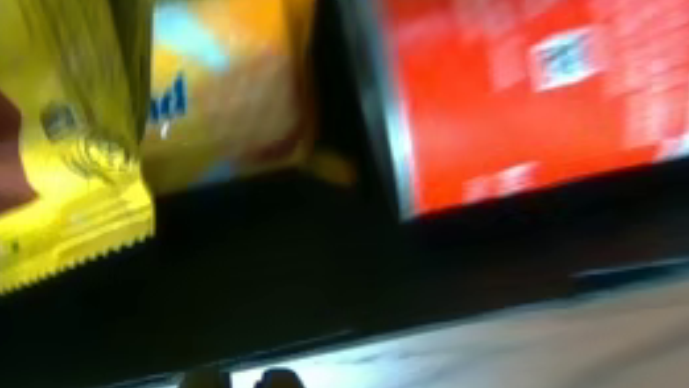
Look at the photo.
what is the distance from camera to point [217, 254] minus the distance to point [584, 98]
About 3.2 centimetres

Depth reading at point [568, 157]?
About 15.8 centimetres

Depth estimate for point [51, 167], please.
About 14.9 centimetres

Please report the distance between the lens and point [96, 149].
About 14.9 centimetres

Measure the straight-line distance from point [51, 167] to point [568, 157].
About 9.2 centimetres

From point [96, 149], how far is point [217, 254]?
About 4.4 centimetres

